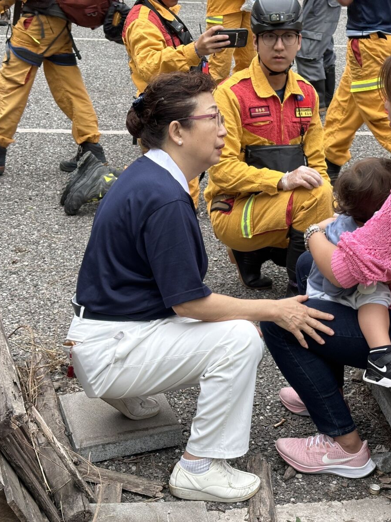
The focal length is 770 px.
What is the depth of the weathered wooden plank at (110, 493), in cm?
265.2
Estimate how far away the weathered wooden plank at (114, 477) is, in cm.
275.0
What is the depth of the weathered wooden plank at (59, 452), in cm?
251.6
